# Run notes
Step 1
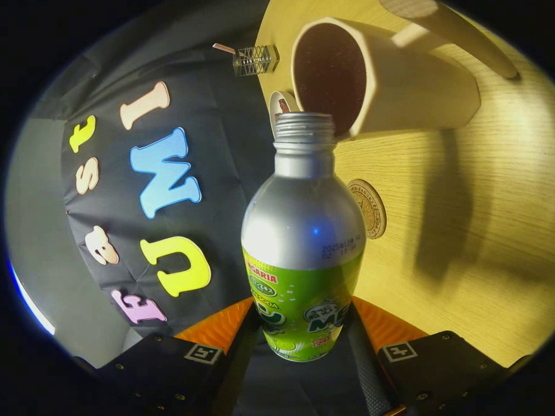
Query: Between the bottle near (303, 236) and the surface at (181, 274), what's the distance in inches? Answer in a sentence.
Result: The 3D distance between the bottle near (303, 236) and the surface at (181, 274) comes to 34.6 inches.
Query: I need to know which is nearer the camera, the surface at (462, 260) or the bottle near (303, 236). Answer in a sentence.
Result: Out of the surface at (462, 260) and the bottle near (303, 236), closest to the camera is the bottle near (303, 236).
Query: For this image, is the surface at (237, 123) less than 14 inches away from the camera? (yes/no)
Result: No
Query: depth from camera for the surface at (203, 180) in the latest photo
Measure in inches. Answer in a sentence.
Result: Seen from the camera, the surface at (203, 180) in the latest photo lies at a depth of 28.8 inches.
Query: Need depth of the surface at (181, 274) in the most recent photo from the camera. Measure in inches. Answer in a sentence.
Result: In camera coordinates, the surface at (181, 274) in the most recent photo has a depth of 30.5 inches.
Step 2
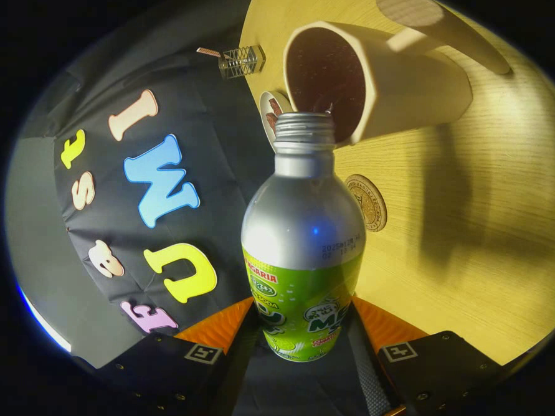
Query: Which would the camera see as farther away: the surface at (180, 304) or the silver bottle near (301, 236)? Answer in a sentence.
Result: Looking at the surface at (180, 304) and the silver bottle near (301, 236), the one further back is the surface at (180, 304).
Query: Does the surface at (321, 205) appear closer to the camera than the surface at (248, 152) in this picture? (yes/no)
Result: Yes
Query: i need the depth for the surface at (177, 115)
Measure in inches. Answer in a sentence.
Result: Along the camera's viewing axis, the surface at (177, 115) is 26.1 inches out.
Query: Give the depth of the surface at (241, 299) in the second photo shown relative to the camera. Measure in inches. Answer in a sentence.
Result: Along the camera's viewing axis, the surface at (241, 299) in the second photo shown is 32.4 inches out.
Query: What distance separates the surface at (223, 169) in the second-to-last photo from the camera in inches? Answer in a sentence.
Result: The range from the camera to the surface at (223, 169) in the second-to-last photo is 28.8 inches.
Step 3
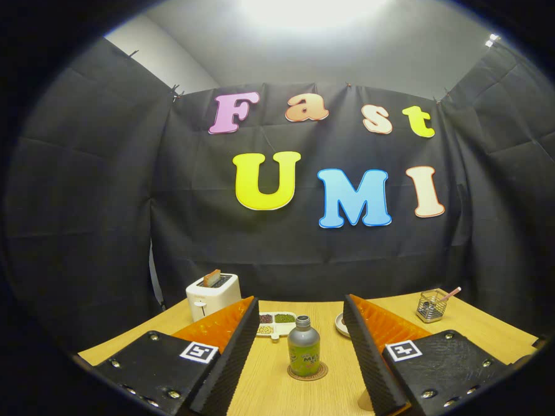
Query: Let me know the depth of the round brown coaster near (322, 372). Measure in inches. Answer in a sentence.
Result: The camera depth at the round brown coaster near (322, 372) is 11.6 inches.
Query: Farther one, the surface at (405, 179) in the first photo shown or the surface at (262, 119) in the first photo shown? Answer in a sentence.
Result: Comparing the surface at (405, 179) in the first photo shown with the surface at (262, 119) in the first photo shown, the object at greater depth is the surface at (262, 119) in the first photo shown.
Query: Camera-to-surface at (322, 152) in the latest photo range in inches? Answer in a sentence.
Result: Judging by eye, the surface at (322, 152) in the latest photo is 34.6 inches from the camera.
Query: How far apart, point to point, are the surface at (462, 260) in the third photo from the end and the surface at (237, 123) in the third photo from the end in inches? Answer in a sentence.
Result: The segment joining the surface at (462, 260) in the third photo from the end and the surface at (237, 123) in the third photo from the end has a length of 31.2 inches.
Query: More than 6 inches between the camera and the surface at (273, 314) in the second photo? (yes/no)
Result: No
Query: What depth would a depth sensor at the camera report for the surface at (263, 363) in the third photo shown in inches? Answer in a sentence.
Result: The photo places the surface at (263, 363) in the third photo shown at a depth of 13.8 inches.
